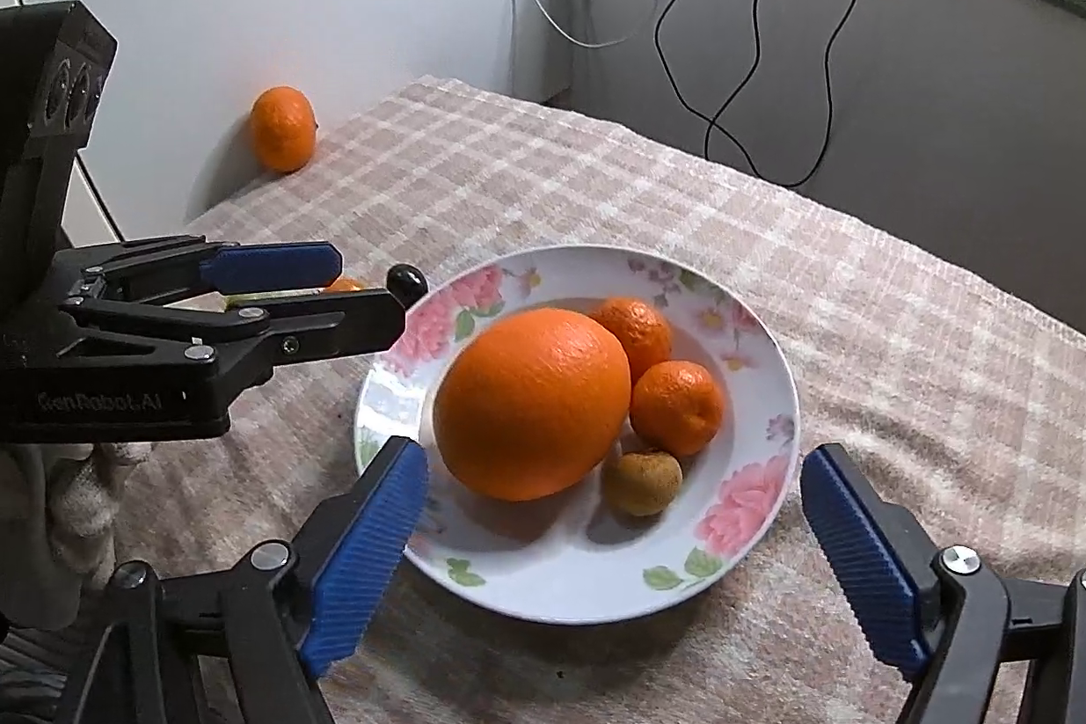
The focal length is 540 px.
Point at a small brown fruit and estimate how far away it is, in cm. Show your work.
Pixel: (645, 481)
Endpoints: (601, 474), (679, 492)
Apparent span = sqrt((679 - 601)**2 + (492 - 474)**2) = 80 px
Real span ~ 2.9 cm
Distance = focal length * real span / apparent span = 540 * 2.9 / 80 = 19.6 cm
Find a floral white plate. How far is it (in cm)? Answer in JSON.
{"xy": [734, 550], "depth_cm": 16.3}
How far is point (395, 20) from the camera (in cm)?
47.3
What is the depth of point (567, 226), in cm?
33.3
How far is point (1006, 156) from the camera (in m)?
0.450
